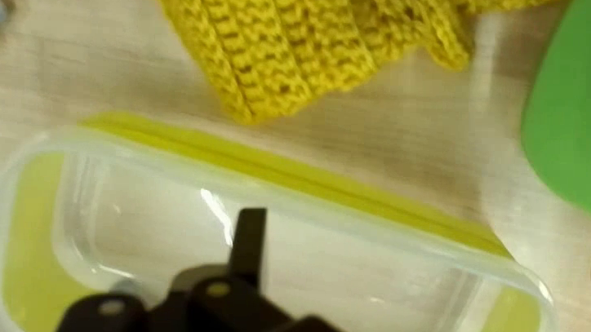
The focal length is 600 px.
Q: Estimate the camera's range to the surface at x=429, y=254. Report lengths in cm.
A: It's about 24.4 cm away.
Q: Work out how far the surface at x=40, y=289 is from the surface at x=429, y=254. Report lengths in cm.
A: Best guess: 18.7 cm.
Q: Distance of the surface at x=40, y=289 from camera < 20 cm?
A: No
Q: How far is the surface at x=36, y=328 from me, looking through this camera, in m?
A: I'd estimate 0.281 m.
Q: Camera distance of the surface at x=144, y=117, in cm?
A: Somewhere near 28.2 cm.
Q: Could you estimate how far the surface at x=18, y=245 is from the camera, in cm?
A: Looks like 27.7 cm.
